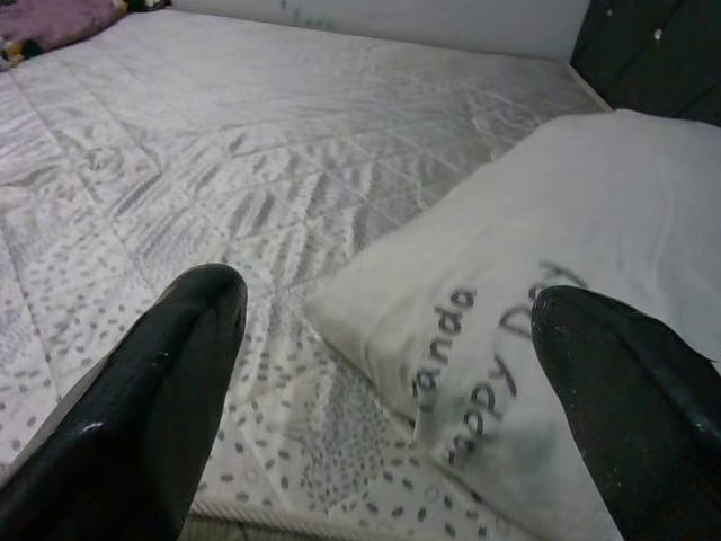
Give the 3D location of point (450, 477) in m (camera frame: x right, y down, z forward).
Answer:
(0.062, 0.147, 0.324)

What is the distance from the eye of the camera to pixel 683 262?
0.286 meters

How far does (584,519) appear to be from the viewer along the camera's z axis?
241mm

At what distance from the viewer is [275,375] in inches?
14.71

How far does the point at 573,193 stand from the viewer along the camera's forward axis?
1.153ft

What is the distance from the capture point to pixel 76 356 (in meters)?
0.372

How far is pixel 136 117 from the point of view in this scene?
739mm

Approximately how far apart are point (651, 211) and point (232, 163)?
1.696 ft

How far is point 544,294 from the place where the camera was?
101 mm

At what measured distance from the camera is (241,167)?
64.5 centimetres

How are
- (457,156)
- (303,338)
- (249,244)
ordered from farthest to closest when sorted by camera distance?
(457,156), (249,244), (303,338)

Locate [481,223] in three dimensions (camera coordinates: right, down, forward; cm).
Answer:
(8.8, -3.4, 33.9)

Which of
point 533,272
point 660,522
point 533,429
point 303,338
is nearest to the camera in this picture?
point 660,522

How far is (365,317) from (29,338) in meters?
0.288

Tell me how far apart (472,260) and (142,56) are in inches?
38.27

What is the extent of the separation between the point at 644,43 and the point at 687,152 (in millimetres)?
657

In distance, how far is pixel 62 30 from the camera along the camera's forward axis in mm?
990

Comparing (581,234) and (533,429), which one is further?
(581,234)

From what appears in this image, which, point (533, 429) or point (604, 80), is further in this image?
point (604, 80)

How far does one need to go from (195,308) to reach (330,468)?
0.902 ft

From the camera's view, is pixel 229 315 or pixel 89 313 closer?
pixel 229 315

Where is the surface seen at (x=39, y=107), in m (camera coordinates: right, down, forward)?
(-0.516, -0.259, 0.735)

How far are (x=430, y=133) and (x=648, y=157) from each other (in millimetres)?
458
